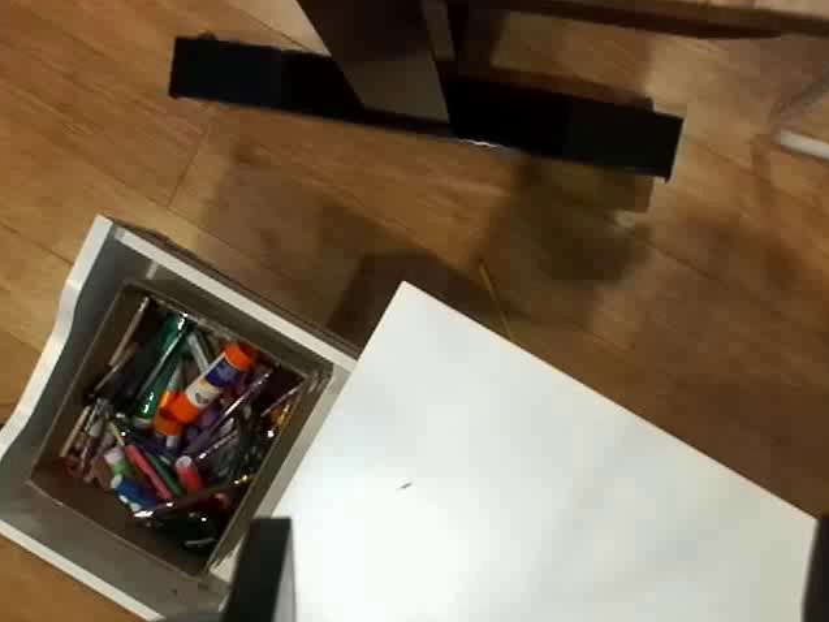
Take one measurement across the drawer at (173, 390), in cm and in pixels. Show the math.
Physical size ≈ 32.3 cm
Opposite edges: (76, 577), (230, 282)
Apparent size = √((230 − 76)² + (577 − 282)²) = 333 px
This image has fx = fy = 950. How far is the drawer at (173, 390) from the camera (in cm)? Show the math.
Distance = focal length × physical size / apparent size = 950 × 32.3 / 333 = 92.1 cm
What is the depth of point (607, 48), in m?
1.233
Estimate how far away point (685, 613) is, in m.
0.570
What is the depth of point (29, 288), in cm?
139.5
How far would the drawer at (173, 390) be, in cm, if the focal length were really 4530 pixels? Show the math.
Distance = focal length × physical size / apparent size = 4530 × 32.3 / 333 = 439.4 cm
